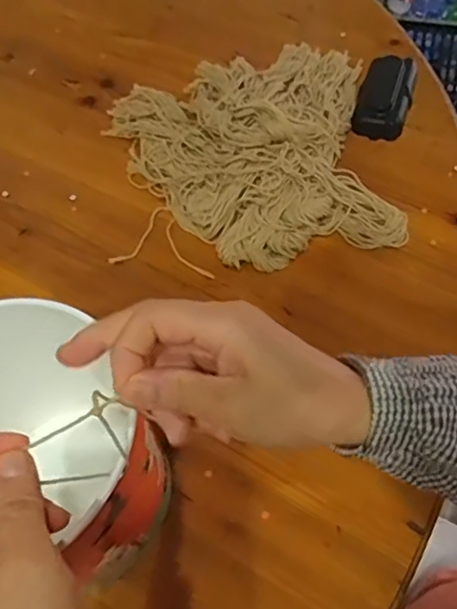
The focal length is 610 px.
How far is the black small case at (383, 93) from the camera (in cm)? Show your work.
Opposite edges: (396, 55), (373, 140)
Real size ≈ 8.9 cm
Apparent size = √((396 - 373)² + (140 - 55)²) = 88 px
Distance from the camera = focal length × real size / apparent size = 610 × 8.9 / 88 = 61.7 cm
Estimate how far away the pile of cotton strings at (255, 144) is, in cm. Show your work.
Opposite edges: (102, 133), (358, 79)
Real size ≈ 24.6 cm
Apparent size = √((358 - 102)² + (133 - 79)²) = 262 px
Distance from the camera = focal length × real size / apparent size = 610 × 24.6 / 262 = 57.3 cm
